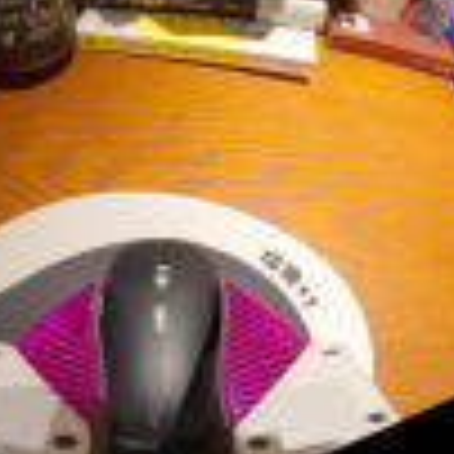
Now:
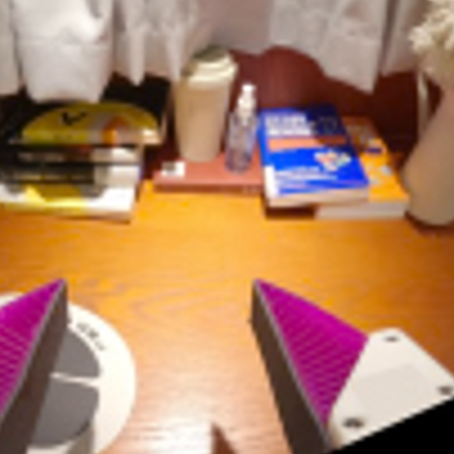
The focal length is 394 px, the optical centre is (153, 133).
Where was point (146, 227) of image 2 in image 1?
[334, 94]
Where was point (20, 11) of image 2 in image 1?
out of view
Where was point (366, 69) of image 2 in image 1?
out of view
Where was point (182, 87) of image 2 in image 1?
out of view
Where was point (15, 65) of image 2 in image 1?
out of view
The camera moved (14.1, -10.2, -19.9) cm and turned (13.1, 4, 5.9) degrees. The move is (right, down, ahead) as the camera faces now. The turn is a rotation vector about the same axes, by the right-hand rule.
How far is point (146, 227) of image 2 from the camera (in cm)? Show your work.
In image 1: (334, 94)
Lens distortion: too large to triangulate
Depth by eye ≈ 52.4 cm
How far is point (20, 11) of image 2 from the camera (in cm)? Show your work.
In image 1: out of view, so can't triangulate
Depth by eye ≈ 39.2 cm
